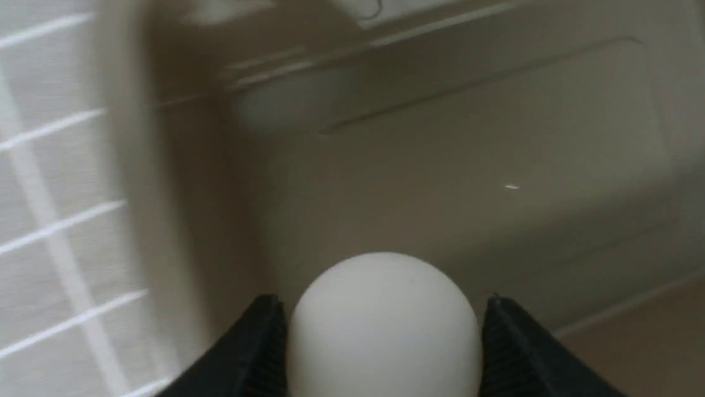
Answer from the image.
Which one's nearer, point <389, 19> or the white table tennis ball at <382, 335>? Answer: the white table tennis ball at <382, 335>
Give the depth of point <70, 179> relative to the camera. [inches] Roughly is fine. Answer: 9 inches
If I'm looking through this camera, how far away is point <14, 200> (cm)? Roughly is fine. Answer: 23 centimeters
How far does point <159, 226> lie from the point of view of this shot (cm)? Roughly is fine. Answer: 24 centimeters
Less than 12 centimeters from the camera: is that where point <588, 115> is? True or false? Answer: false
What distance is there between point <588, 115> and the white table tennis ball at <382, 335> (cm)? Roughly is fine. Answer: 22 centimeters
